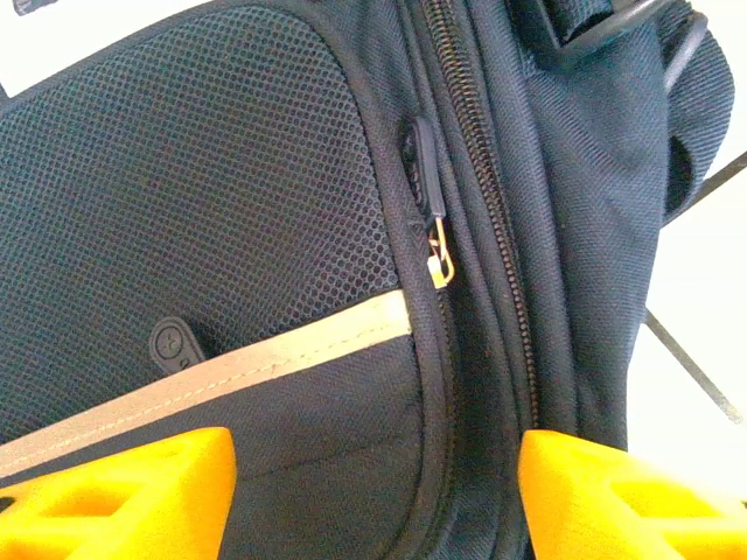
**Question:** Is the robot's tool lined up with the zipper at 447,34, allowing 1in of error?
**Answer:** no

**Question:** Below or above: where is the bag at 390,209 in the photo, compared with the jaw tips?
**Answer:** The bag at 390,209 appears above the jaw tips in the photo.

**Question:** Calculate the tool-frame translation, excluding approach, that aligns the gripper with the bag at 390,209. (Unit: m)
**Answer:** The gripper should go 0.003m right and 0.042m up.

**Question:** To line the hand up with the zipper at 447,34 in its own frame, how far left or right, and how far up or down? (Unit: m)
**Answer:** Move the gripper 0.016m right and 0.077m up.

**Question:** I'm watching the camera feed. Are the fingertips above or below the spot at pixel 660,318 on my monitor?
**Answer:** In the photo, the fingertips are below the spot at pixel 660,318.

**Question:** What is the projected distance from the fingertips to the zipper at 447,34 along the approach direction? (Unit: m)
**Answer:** Estimated 0.055m.

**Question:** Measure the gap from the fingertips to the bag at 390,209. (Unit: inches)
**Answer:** Around 2.0in to the bag at 390,209.

